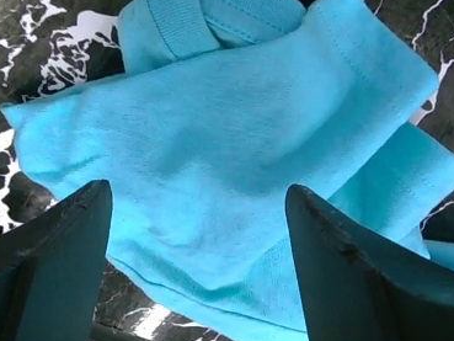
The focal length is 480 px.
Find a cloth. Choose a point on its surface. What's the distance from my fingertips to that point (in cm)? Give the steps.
Where the fingertips would meet: at (198, 196), depth: about 14.9 cm
Cloth: at (247, 95), depth: about 16.5 cm
Ahead = object depth - fingertip depth = 16.5 - 14.9 = 1.6 cm
Right of the fingertips: about 1.7 cm
Down from the fingertips: about -3.2 cm
Total distance = sqrt(ahead^2 + right^2 + down^2) = sqrt(1.6^2 + 1.7^2 + (-3.2)^2) = 4.0 cm
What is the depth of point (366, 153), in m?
0.166
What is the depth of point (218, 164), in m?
0.169
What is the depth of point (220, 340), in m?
0.286
